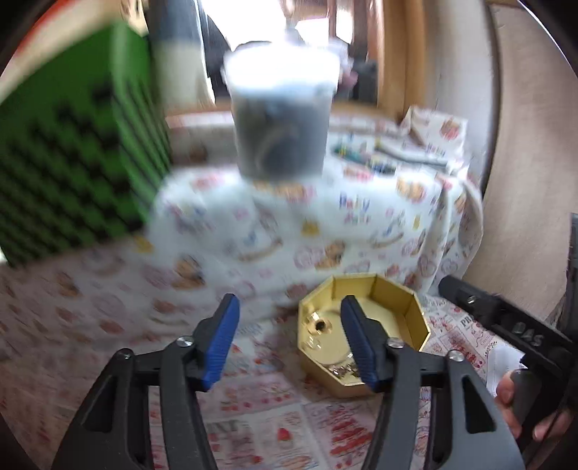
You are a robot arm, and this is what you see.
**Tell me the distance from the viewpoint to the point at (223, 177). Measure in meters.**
0.169 m.

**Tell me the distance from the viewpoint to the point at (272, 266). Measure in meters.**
0.189 m.

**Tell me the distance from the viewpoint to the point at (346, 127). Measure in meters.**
0.248 m.

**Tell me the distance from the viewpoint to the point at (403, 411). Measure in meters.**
0.041 m.

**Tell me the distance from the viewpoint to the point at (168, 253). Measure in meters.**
0.148 m.

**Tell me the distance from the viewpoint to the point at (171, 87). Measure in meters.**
0.116 m.

